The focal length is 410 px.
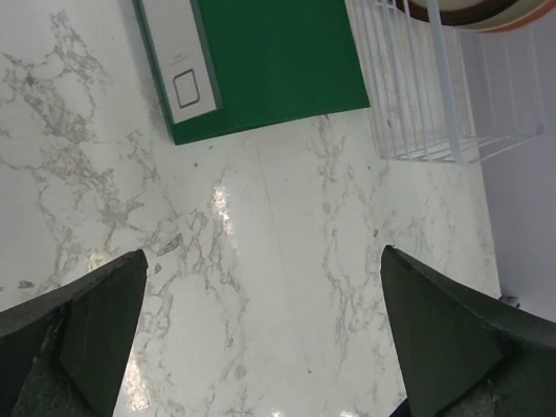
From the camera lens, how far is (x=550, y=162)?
73.9 cm

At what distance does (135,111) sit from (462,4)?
438mm

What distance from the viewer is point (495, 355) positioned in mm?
74

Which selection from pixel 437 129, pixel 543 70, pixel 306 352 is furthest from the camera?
pixel 543 70

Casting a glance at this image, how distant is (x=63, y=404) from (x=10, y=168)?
220 mm

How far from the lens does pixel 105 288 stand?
111 mm

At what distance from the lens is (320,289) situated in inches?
17.61

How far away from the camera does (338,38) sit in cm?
46.1

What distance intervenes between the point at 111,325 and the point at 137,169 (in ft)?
0.71

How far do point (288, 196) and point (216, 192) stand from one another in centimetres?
8.8

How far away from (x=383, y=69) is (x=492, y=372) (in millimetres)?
536

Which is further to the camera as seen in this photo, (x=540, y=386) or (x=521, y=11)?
(x=521, y=11)

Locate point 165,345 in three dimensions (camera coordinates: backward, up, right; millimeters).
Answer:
(-322, -108, -89)

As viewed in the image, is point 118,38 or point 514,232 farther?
point 514,232

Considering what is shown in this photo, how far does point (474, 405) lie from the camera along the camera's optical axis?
0.270 feet

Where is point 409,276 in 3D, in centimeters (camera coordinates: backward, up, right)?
(-11.8, -1.9, 3.8)

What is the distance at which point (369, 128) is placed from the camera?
1.720 ft

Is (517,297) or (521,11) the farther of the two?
(517,297)

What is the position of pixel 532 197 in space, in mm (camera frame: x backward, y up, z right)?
(-773, 21, 474)

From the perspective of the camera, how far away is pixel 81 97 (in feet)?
0.95

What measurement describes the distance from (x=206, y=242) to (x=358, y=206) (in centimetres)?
21.9

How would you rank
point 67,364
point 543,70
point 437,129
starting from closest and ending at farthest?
point 67,364
point 437,129
point 543,70

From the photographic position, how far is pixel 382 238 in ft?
1.75
